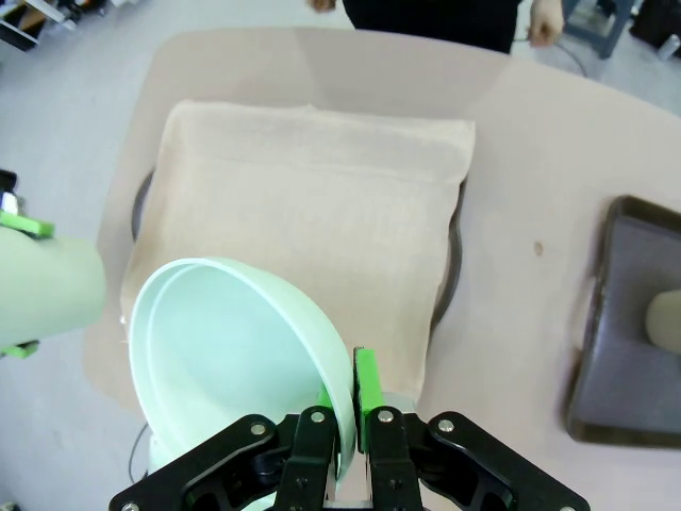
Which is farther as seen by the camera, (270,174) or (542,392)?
(270,174)

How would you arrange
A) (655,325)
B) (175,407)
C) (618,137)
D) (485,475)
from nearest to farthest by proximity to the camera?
(485,475) → (175,407) → (655,325) → (618,137)

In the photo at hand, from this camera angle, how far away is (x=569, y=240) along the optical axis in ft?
1.284

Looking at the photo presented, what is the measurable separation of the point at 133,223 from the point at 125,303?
11.1 centimetres

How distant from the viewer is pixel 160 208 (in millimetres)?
484

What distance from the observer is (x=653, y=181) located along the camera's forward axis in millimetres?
369

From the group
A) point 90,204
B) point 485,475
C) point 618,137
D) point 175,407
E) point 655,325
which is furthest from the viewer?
point 90,204

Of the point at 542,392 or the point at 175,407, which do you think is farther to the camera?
the point at 542,392

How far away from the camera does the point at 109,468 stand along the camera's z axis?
150.2 centimetres

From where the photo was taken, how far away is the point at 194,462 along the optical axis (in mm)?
86

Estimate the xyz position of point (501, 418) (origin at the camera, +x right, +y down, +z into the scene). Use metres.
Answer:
(0.185, 0.179, 0.395)

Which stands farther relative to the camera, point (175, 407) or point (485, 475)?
point (175, 407)

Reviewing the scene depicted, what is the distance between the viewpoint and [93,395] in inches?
60.40

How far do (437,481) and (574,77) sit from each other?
507mm

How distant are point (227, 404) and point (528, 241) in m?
0.362

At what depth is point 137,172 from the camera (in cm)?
51.3

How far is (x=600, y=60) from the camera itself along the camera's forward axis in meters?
1.214

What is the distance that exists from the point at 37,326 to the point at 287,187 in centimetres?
32.5

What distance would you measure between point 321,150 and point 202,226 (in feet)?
0.590

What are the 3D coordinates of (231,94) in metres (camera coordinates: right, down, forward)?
(-0.152, -0.235, 0.487)

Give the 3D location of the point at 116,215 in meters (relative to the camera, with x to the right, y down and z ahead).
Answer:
(-0.341, -0.073, 0.517)

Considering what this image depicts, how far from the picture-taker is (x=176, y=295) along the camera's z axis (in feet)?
0.522

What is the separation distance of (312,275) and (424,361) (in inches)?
6.20
